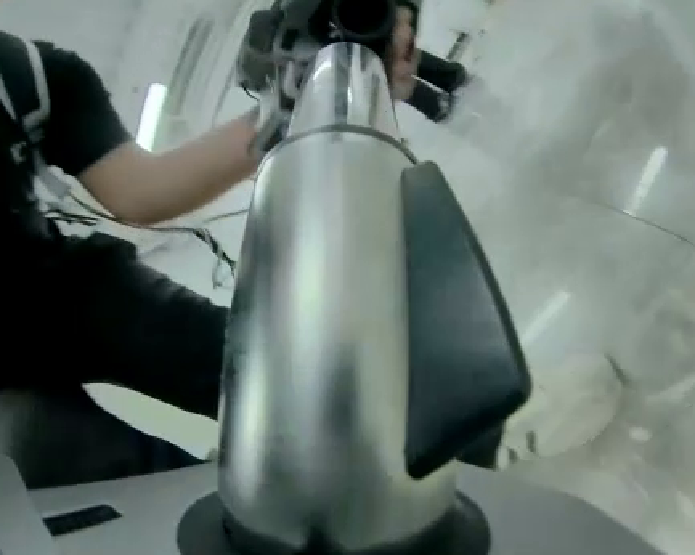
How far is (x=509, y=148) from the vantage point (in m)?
0.628

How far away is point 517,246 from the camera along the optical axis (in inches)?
17.89

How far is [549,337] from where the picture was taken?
0.987 feet

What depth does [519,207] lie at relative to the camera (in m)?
0.496

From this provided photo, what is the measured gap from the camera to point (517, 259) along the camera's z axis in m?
0.440

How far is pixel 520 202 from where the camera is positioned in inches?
19.56

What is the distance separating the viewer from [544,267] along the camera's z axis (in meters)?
0.368

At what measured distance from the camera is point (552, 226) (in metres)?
0.383
